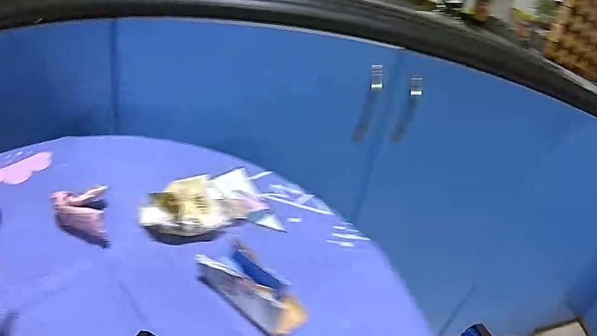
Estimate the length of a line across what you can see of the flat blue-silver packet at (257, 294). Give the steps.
Actual span ≈ 7.0 cm
Edges: (222, 262), (296, 329)
Apparent span = √((296 − 222)² + (329 − 262)²) = 100 px
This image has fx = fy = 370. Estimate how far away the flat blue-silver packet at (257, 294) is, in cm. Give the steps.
Distance from the camera = focal length × actual span / apparent span = 370 × 7.0 / 100 = 25.9 cm
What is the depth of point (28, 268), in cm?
23.3
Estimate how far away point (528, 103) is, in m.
0.52
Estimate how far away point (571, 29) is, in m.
0.78
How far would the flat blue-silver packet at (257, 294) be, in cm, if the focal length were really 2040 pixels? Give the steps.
Distance from the camera = focal length × actual span / apparent span = 2040 × 7.0 / 100 = 142.8 cm
